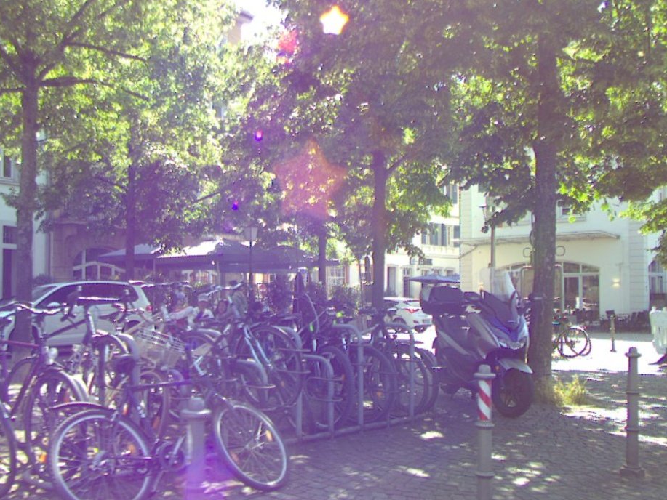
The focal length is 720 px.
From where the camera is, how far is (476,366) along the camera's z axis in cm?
798

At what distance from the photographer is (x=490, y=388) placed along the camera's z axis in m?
7.96

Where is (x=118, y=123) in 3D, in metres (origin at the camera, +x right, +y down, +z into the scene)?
(-3.45, -1.96, 11.24)

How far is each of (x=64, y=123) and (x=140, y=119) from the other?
1.58 m

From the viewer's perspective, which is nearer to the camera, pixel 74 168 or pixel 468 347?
pixel 468 347

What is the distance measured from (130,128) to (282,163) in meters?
3.46

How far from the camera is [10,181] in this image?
23.4 metres

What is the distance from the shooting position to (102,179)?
20.1m

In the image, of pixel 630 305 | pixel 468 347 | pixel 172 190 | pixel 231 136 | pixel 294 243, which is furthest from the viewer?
pixel 630 305

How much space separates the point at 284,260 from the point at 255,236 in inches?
107

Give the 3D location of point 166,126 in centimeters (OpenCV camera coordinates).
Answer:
(-217, -154, 920)

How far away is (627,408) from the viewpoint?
8.56 meters

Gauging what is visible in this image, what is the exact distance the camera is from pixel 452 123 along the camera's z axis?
12.2 m

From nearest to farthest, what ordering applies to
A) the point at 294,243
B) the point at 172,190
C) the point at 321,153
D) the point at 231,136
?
the point at 231,136 < the point at 321,153 < the point at 172,190 < the point at 294,243

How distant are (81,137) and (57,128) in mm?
1033

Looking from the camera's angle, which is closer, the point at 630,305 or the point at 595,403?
the point at 595,403

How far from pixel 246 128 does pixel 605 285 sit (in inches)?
1140

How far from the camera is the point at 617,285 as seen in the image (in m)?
35.1

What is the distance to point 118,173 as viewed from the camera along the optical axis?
2117cm

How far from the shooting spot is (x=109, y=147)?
1104cm

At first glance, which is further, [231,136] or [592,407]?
[231,136]

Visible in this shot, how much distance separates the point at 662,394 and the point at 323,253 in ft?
54.1

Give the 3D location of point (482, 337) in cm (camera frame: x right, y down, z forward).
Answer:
(150, 88, 788)
